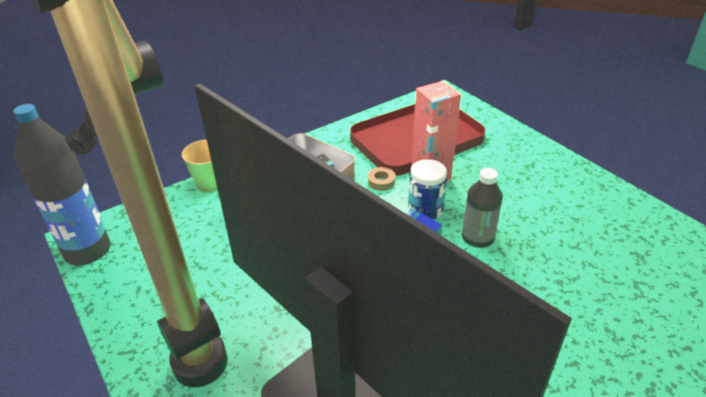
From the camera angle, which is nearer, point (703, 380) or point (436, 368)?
point (436, 368)

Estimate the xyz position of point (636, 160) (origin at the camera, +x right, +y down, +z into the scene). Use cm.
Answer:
(130.7, -17.6, 259.4)

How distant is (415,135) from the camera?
46.46 inches

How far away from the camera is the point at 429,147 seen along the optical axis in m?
1.14

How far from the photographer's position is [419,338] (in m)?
0.57

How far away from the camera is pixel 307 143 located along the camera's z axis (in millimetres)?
1256

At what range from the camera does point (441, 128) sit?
3.694 ft

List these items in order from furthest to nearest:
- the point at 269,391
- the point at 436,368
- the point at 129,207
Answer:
1. the point at 269,391
2. the point at 129,207
3. the point at 436,368

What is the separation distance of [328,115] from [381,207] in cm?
248.2

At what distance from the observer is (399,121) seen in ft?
4.64

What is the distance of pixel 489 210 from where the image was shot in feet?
3.31

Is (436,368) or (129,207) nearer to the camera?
(436,368)

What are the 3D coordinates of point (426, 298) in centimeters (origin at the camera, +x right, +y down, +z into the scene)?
(6.9, 9.3, 52.3)

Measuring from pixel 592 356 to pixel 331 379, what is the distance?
43.1cm

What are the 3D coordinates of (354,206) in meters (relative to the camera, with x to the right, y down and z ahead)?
(0.001, 0.008, 0.544)

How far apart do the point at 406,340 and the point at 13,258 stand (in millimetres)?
2094

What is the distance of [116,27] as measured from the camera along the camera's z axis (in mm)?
612

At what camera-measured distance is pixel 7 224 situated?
233.0 centimetres

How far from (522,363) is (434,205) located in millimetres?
650

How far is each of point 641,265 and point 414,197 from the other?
0.43 metres

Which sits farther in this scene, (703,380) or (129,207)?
(703,380)

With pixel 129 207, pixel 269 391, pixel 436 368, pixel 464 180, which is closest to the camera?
pixel 436 368

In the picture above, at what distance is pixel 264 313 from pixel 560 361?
485 mm
